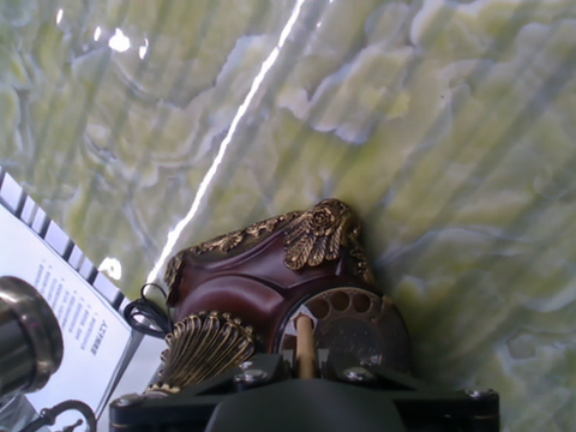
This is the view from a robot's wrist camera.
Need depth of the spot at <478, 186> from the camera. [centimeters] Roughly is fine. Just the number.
35
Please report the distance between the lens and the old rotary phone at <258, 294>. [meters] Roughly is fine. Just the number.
0.37
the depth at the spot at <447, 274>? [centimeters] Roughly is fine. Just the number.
37
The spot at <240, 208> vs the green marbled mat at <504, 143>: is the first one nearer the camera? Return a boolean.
False
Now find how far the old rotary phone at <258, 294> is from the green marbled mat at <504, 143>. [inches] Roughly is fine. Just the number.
7
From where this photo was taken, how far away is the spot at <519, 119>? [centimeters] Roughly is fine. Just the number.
33
